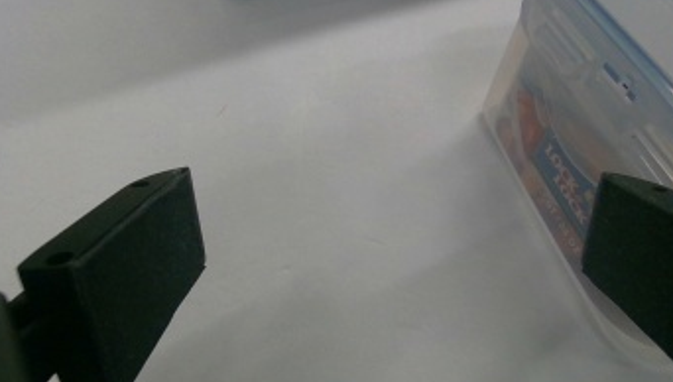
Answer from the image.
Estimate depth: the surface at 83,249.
About 6.4 cm.

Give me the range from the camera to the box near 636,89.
About 10.0 cm.

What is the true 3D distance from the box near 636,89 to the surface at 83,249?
About 12.0 cm.

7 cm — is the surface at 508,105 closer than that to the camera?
No.

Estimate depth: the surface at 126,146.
About 16.1 cm.

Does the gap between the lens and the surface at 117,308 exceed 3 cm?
Yes.

